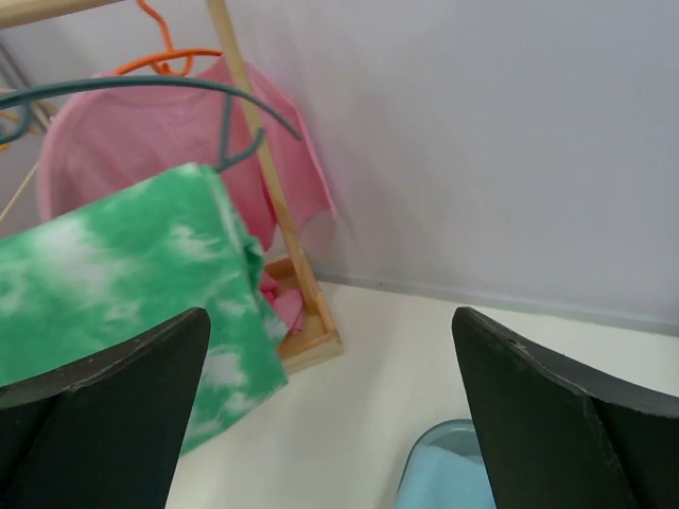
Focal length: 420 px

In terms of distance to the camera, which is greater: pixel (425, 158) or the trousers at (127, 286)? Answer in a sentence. That's pixel (425, 158).
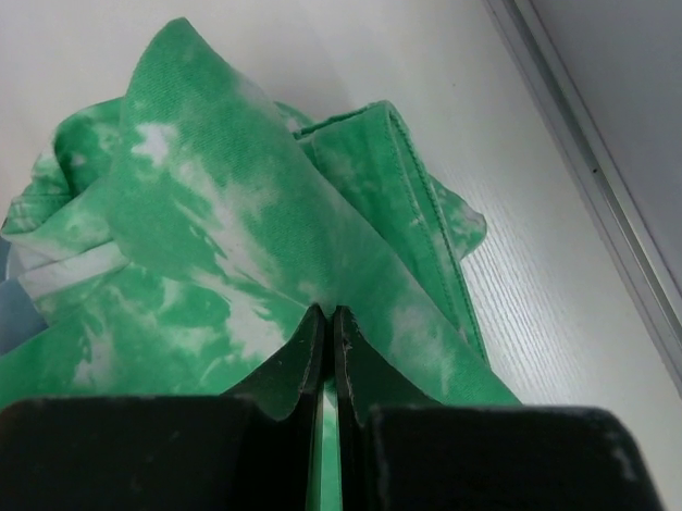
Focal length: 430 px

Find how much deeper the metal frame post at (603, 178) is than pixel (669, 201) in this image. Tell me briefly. Close to 4.8 centimetres.
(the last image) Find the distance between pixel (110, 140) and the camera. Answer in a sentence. It's about 21.7 centimetres away.
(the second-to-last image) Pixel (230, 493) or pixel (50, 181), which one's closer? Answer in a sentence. That's pixel (50, 181).
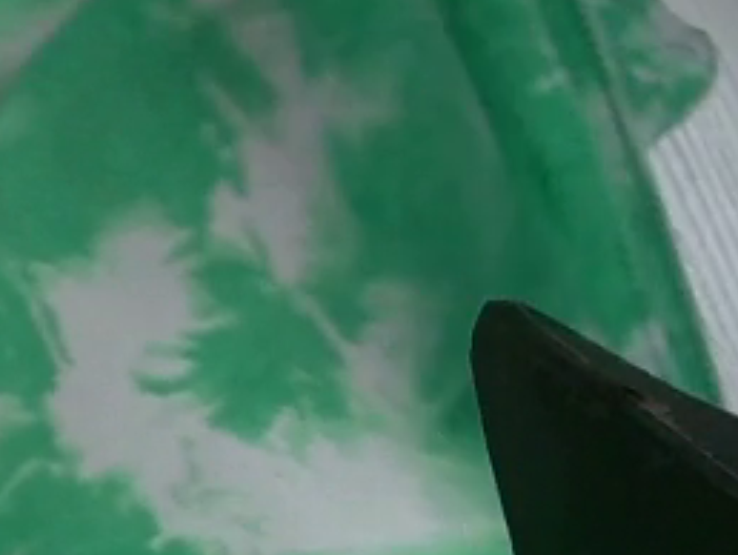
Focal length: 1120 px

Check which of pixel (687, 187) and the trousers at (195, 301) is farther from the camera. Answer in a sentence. Pixel (687, 187) sits farther back.
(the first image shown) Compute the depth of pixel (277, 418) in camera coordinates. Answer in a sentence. Pixel (277, 418) sits about 65.3 centimetres away.
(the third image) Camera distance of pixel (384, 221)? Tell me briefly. Depth: 20.8 centimetres.
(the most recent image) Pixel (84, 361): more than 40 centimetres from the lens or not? nope
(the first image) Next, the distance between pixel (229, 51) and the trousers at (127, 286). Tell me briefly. Roughly 29.1 centimetres.
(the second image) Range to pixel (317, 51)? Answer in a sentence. I'd estimate 33.7 centimetres.
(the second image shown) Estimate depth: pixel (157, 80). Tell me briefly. Somewhere near 12.4 centimetres.
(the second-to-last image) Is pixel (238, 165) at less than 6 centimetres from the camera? nope
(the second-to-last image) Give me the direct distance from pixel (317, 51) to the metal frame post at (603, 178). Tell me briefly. approx 25.5 centimetres
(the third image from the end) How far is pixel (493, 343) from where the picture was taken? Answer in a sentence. I'd estimate 11.2 centimetres.
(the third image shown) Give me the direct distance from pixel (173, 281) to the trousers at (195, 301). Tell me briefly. Straight line: 0.6 centimetres.
